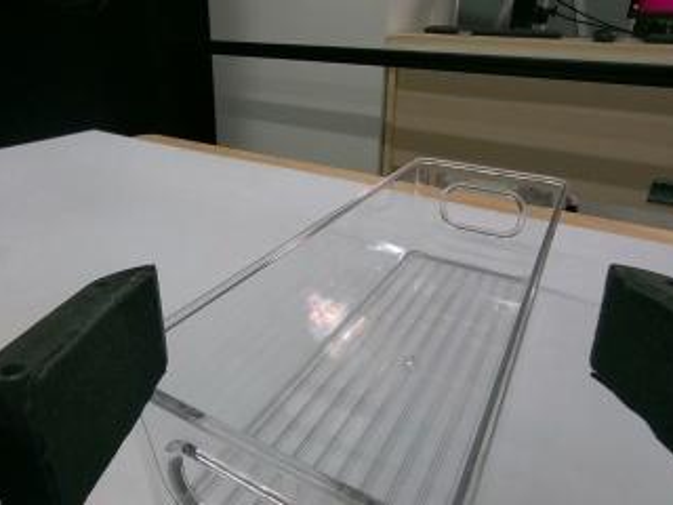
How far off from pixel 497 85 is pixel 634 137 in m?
0.394

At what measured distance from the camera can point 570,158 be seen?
4.332 ft

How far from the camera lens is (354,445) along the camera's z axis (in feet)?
0.611

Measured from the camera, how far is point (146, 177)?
0.498 metres

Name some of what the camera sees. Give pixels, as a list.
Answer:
- empty tray (512,316)

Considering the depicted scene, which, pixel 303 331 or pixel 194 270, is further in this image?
pixel 194 270

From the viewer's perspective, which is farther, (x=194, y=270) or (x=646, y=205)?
(x=646, y=205)

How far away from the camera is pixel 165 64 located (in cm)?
150.9

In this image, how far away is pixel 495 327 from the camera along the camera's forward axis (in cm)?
26.2

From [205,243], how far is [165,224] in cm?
5.6

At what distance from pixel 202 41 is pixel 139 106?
13.29 inches

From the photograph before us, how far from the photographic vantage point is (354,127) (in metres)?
1.601

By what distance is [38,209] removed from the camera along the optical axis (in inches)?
16.09

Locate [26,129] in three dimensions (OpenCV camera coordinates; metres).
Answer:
(-0.890, -0.353, 1.302)

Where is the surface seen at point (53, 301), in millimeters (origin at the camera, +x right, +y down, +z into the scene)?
(-172, 30, 277)

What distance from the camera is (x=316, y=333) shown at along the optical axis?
23.7 centimetres

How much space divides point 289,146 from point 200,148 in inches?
43.44

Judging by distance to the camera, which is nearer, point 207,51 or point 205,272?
point 205,272
